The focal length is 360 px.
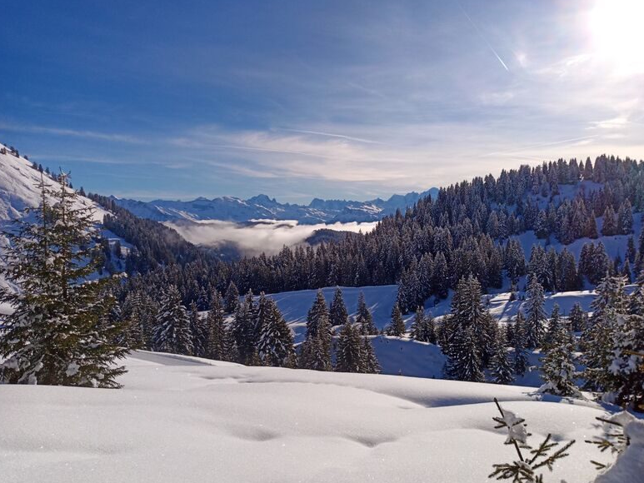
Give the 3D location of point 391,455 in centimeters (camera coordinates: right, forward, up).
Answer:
(101, 520, -309)

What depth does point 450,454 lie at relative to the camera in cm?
517

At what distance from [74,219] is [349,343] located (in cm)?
3414

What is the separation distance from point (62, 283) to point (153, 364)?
27.4 ft

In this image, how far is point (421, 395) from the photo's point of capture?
9207 millimetres

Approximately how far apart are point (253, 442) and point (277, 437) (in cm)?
44

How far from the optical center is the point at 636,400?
1118 cm

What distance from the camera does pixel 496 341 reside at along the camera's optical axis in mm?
40852

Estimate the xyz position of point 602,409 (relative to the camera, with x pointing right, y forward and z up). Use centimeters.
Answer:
(699, 897, -418)

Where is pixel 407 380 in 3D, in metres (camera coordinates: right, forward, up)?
(2.55, 10.77, -4.15)

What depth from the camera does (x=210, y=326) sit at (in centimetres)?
5261

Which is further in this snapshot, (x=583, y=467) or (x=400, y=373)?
(x=400, y=373)

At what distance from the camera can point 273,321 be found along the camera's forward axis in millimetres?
45456

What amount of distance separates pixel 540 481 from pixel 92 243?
47.2ft

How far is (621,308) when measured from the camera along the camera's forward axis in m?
16.0

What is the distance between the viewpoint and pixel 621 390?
12.3m

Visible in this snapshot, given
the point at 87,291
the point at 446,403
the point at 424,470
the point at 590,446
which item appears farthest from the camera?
the point at 87,291

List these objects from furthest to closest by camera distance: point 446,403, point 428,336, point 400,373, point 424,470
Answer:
point 428,336 → point 400,373 → point 446,403 → point 424,470

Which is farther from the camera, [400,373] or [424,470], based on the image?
[400,373]

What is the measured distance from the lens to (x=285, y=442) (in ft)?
18.5

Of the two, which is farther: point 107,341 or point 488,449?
point 107,341

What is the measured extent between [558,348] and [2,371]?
19.3 meters

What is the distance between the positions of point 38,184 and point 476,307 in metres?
39.7
